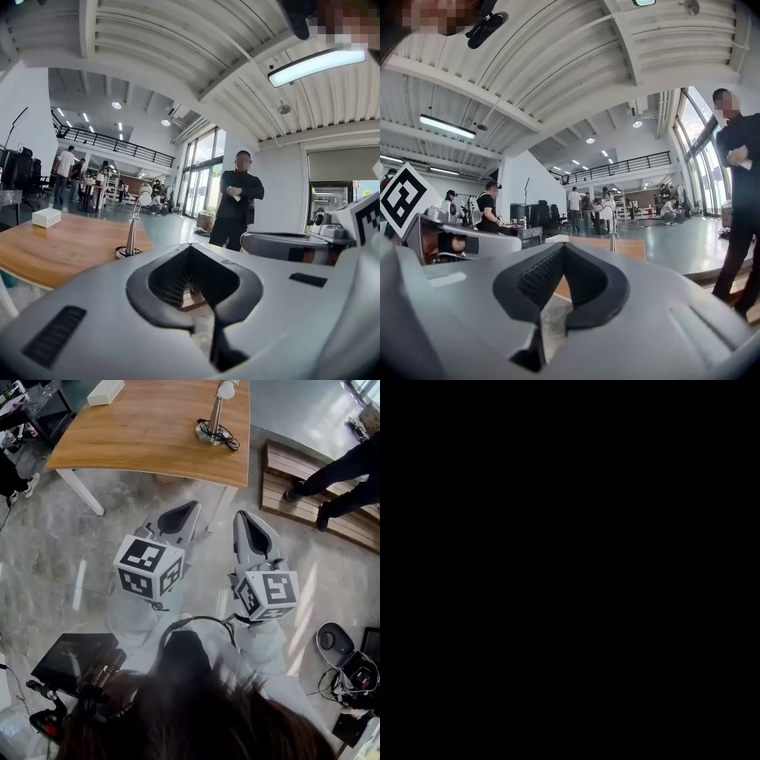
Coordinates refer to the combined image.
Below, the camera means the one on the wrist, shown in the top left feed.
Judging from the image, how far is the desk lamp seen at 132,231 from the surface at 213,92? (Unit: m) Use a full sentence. In the real scene, the desk lamp seen at 132,231 and the surface at 213,92 are separated by 1.98 m, point to point.
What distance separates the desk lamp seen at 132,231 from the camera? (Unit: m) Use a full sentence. The desk lamp seen at 132,231 has a depth from the camera of 0.58 m.
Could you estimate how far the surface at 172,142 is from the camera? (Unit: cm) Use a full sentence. The z-distance from the camera to the surface at 172,142 is 730 cm.
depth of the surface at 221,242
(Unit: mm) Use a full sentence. From the lens, the surface at 221,242 is about 1181 mm away.
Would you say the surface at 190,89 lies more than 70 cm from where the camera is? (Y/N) Y
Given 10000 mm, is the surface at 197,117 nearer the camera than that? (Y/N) Y
